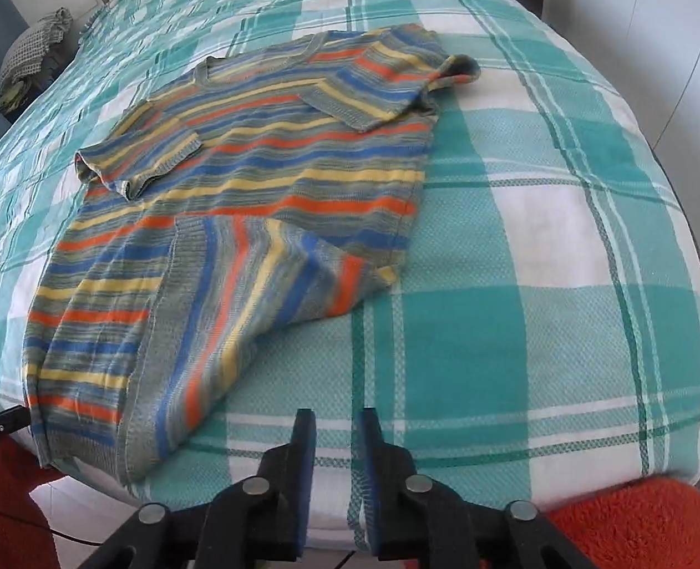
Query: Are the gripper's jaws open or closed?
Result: They are open.
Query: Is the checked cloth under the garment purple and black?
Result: No, the checked cloth is green and white.
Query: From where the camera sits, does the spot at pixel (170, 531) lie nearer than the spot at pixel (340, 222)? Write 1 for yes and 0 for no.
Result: 1
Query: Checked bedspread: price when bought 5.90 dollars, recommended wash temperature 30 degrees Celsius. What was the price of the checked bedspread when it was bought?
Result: The checked bedspread cost 5.90 dollars when it was bought.
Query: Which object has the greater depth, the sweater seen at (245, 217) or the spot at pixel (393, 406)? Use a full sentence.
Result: Of the two, the sweater seen at (245, 217) and the spot at pixel (393, 406), the farther is the sweater seen at (245, 217).
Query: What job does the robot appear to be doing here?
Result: It appears to be folding or straightening out a piece of clothing on a bed.
